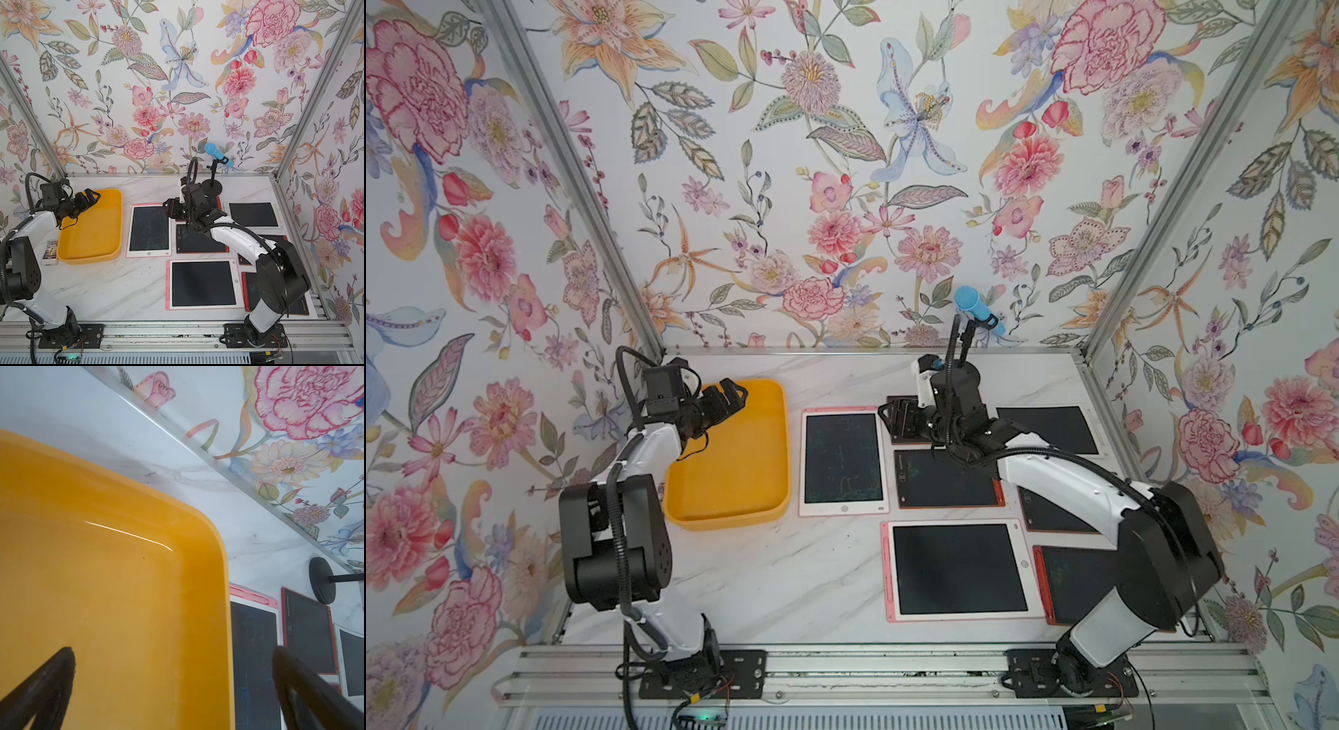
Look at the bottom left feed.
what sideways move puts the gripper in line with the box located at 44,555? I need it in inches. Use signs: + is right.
-4.6

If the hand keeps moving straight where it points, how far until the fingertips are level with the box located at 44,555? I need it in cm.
9.7

